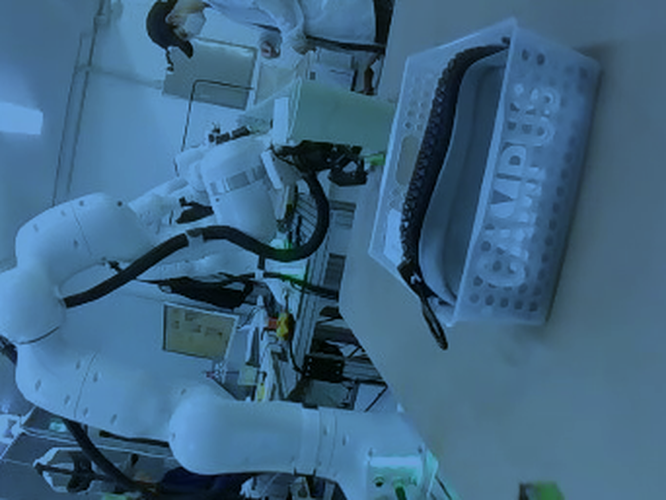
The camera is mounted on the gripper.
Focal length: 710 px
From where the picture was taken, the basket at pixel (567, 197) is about 19 inches away.
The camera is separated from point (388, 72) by 46 inches.
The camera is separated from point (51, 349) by 37 inches.
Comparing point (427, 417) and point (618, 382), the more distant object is point (427, 417).
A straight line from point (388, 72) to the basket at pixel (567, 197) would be 29 inches long.
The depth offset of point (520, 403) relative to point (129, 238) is -22 inches.
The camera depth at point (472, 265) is 18 inches.
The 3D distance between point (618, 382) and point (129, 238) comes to 33 inches.
